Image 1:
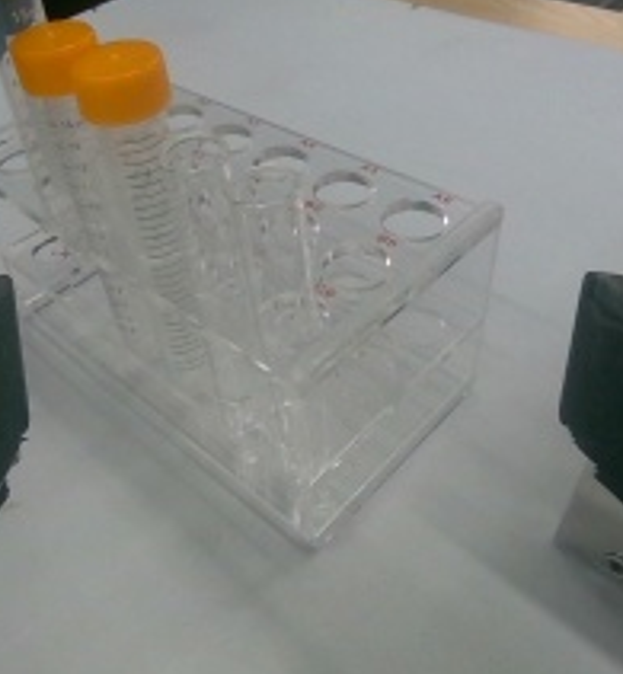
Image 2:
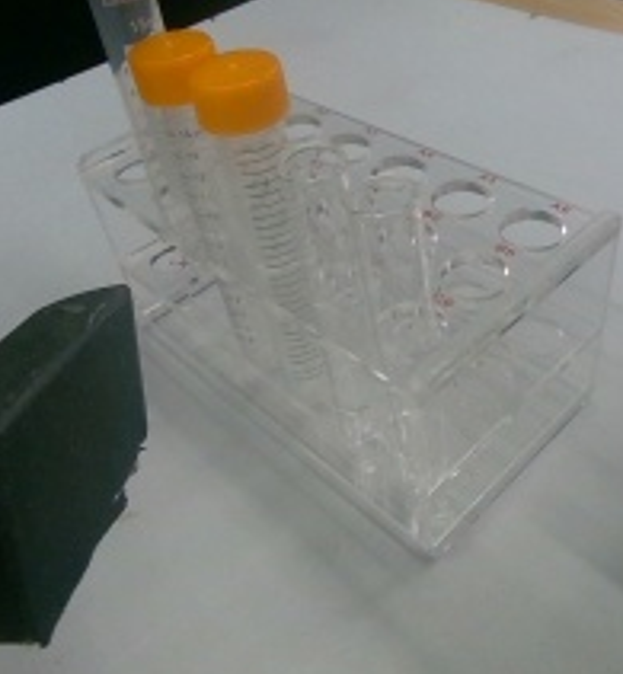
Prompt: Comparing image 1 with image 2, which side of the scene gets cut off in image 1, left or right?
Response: left

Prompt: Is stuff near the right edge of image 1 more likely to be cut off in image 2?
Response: yes

